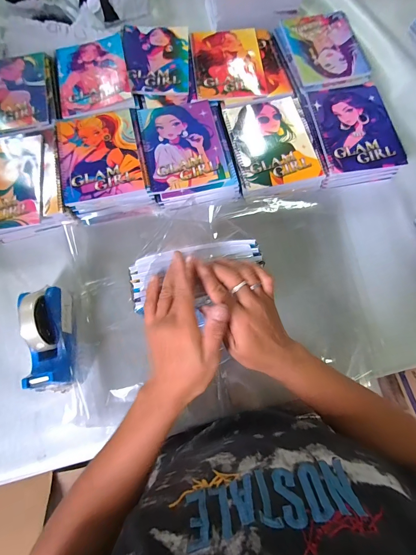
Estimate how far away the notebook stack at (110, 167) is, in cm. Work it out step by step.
Endpoints: (89, 116), (109, 220)
True size ~ 20.9 cm
Size in the image = sqrt((109 - 89)**2 + (220 - 116)**2) = 106 px
Focal length ~ 290 px
Distance from the camera = focal length * true size / size in the image = 290 * 20.9 / 106 = 57.2 cm
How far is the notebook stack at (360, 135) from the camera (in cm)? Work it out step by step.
Endpoints: (341, 87), (366, 182)
True size ~ 19.9 cm
Size in the image = sqrt((366 - 341)**2 + (182 - 87)**2) = 98 px
Distance from the camera = focal length * true size / size in the image = 290 * 19.9 / 98 = 58.9 cm
